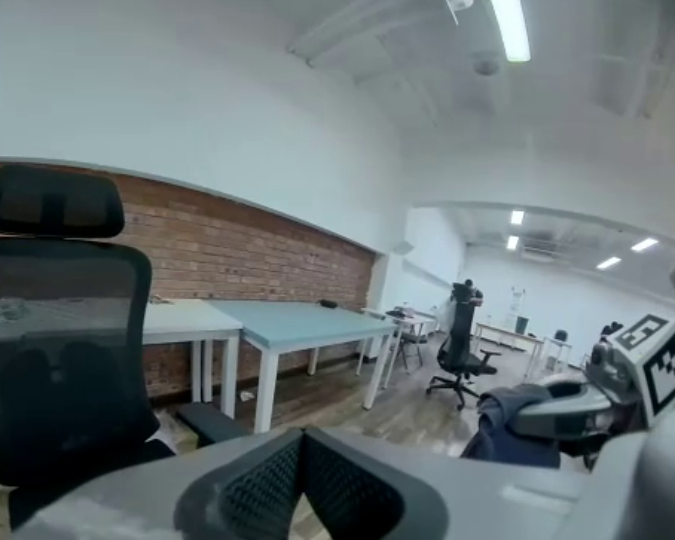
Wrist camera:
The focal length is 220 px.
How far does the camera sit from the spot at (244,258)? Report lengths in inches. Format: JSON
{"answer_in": 58.1}
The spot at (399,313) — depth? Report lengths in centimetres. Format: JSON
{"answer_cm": 227.2}
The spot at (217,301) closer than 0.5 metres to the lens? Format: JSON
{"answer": false}
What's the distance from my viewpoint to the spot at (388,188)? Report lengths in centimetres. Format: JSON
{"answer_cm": 267.0}
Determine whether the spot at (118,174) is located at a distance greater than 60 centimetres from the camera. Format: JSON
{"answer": true}
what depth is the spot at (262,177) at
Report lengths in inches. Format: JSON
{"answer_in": 55.1}
